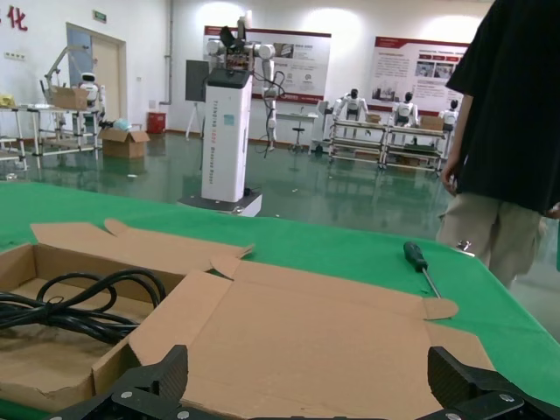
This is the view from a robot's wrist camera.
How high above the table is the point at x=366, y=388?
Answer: It's 1.8 inches up.
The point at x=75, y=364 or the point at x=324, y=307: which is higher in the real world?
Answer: The point at x=324, y=307 is higher.
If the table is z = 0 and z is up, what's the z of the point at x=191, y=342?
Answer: Its height is 2.0 inches.
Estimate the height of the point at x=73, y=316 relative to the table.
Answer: It's 1.1 inches up.
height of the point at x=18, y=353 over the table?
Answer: It's 0.0 inches up.
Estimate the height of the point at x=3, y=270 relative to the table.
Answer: Its height is 1.3 inches.
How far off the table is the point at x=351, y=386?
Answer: Its height is 1.8 inches.
